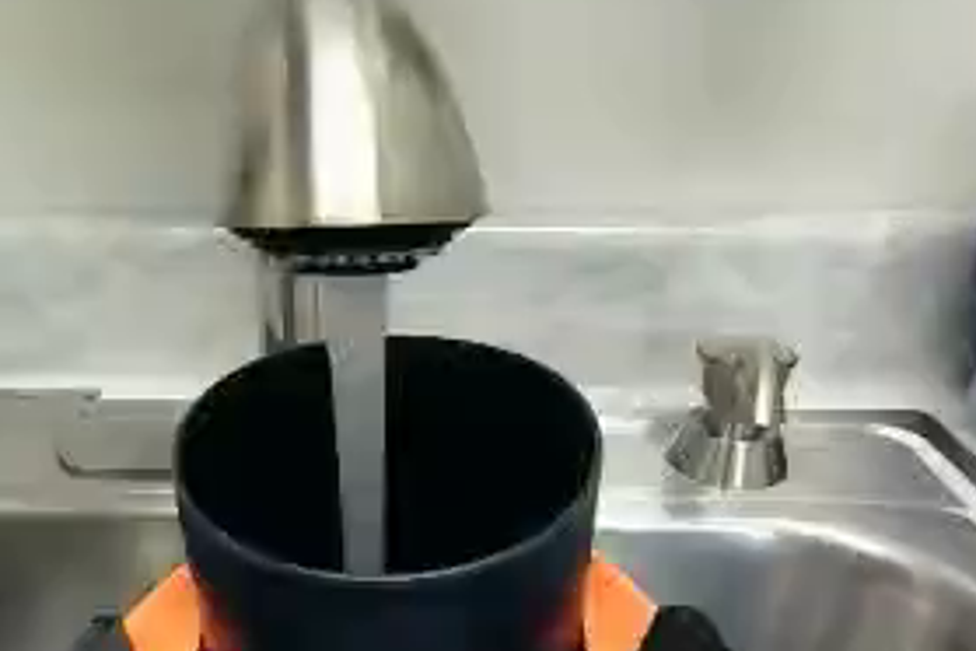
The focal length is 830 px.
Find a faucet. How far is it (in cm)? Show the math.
Position in the image: (729, 446)
Opposite edges: (724, 488), (739, 338)
Size in pixels = sqrt((739 - 724)^2 + (488 - 338)^2) = 151 px
Actual size: about 6.7 cm
Depth = focal length * actual size / size in pixels = 830 * 6.7 / 151 = 36.8 cm
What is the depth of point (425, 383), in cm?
16.0
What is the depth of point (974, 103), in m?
0.413
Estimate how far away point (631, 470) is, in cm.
39.1
